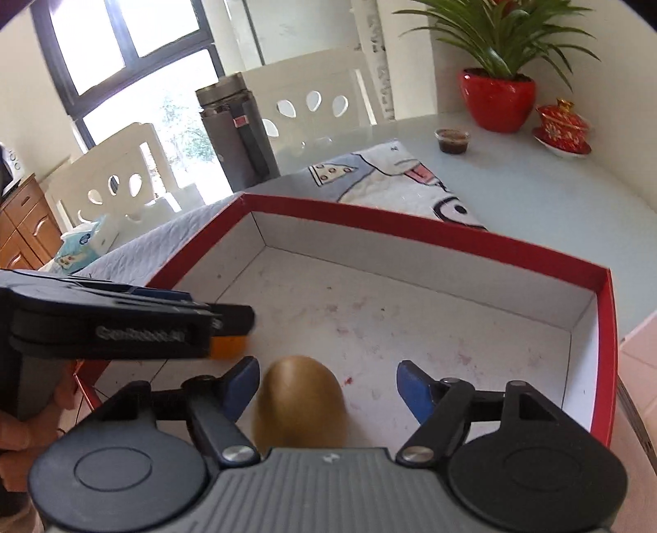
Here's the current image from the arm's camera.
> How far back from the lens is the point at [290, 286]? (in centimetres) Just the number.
26.5
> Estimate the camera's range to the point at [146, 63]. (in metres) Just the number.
1.148
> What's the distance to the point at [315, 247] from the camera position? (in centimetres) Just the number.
26.9
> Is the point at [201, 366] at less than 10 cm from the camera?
no
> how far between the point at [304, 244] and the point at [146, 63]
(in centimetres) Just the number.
182.9
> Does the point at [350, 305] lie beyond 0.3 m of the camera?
no
